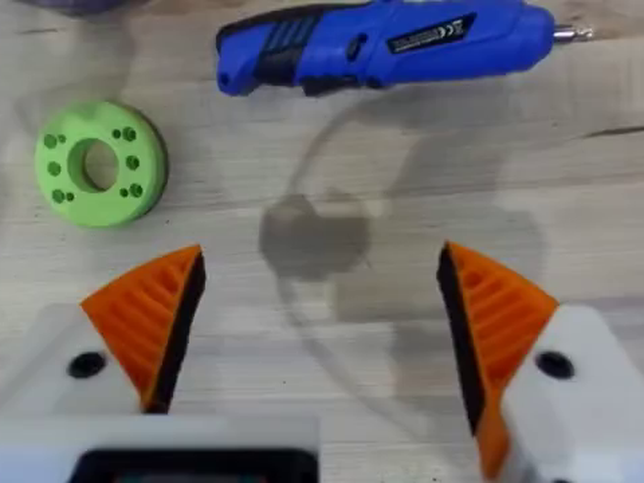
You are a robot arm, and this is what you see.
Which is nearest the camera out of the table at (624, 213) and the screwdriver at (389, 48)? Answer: the screwdriver
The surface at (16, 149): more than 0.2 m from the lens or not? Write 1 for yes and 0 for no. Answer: 1
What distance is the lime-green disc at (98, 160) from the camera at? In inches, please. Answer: 13.9 in
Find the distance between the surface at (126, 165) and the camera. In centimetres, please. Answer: 33.2 cm
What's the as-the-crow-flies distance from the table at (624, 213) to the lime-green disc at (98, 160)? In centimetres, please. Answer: 36.7 cm
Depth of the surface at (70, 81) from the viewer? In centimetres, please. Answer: 34.7 cm
